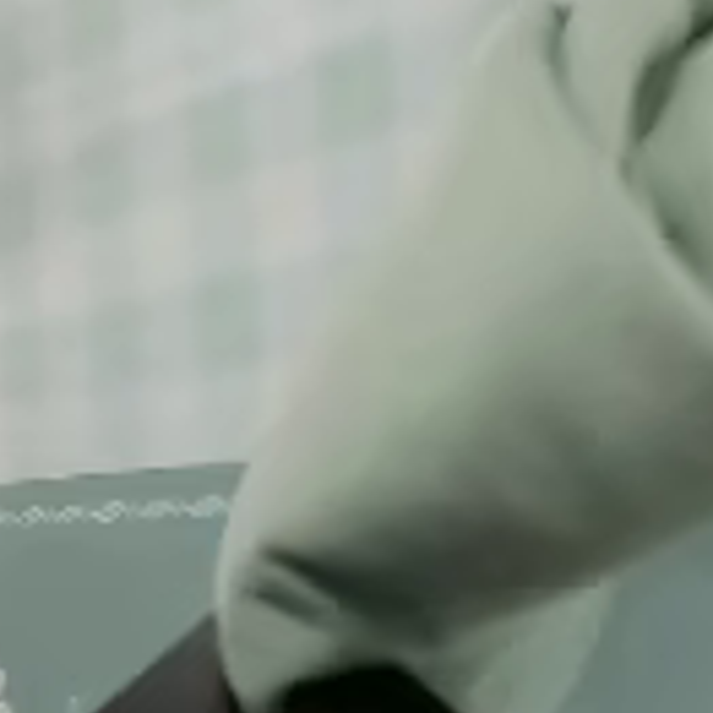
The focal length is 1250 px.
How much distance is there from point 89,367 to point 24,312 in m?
0.06

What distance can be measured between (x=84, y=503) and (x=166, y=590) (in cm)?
6.8

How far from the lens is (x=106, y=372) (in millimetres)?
571

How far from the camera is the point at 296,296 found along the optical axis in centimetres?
49.1

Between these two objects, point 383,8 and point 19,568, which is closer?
point 383,8

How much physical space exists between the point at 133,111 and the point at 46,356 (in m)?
0.13

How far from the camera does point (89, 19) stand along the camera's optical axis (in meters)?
0.58

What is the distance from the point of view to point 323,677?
0.16 m

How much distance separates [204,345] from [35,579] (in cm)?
17.5

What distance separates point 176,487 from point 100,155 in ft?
0.52

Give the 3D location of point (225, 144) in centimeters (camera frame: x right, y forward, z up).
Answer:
(-5.4, 51.6, 8.8)

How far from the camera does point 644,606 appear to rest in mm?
396

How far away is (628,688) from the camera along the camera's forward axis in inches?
15.75

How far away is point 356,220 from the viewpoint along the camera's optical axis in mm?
469

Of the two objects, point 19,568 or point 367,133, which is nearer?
point 367,133

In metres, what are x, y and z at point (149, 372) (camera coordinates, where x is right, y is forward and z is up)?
(-0.092, 0.550, -0.007)

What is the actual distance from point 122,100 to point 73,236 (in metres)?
0.07

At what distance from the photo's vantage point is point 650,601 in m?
0.39

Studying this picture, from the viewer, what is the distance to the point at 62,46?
592mm

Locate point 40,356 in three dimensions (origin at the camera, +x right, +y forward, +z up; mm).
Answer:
(-155, 603, 0)
